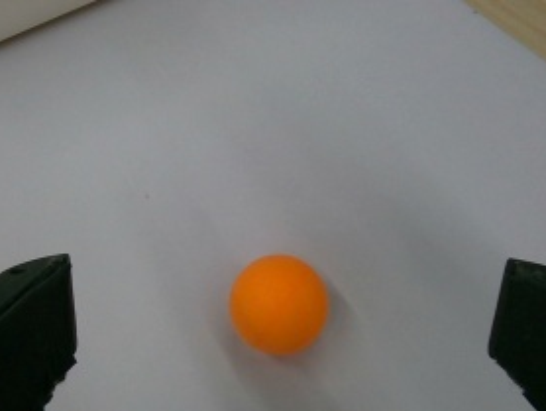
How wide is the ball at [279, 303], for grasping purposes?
3.8 centimetres.

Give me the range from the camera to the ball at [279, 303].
15.7 centimetres.

